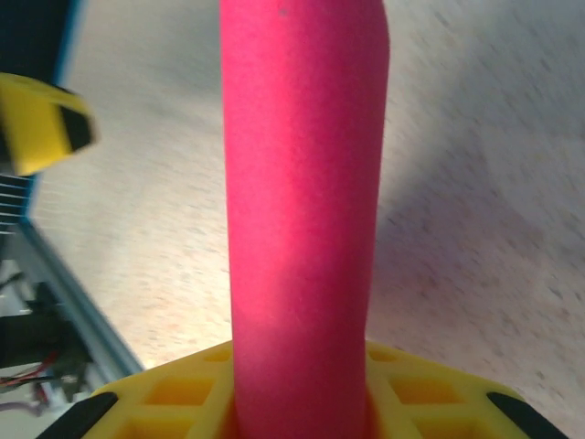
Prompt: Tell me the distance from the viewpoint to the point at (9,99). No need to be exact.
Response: Approx. 8 inches

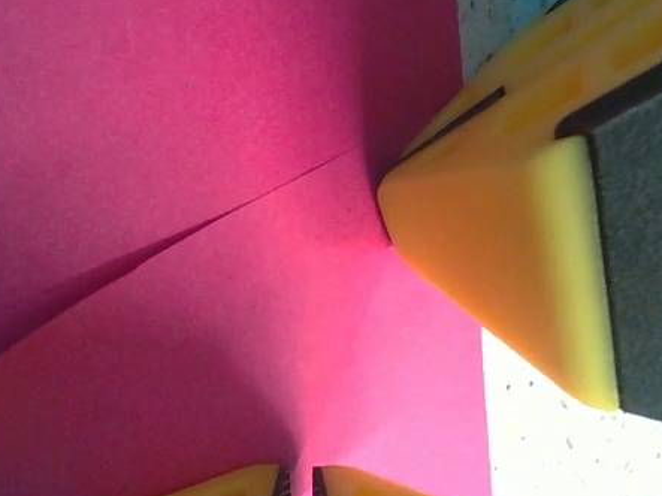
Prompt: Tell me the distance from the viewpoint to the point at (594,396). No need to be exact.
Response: Approx. 3 inches

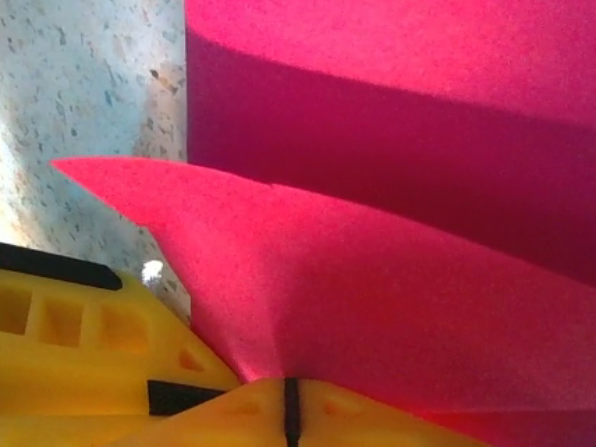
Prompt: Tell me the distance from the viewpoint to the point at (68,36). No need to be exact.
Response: Approx. 4 inches

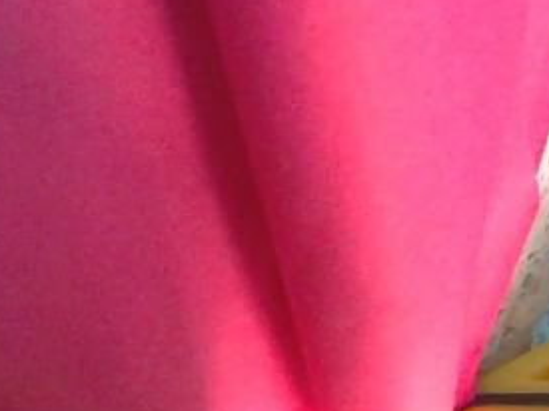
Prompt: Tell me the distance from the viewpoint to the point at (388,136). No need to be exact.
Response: Approx. 3 inches

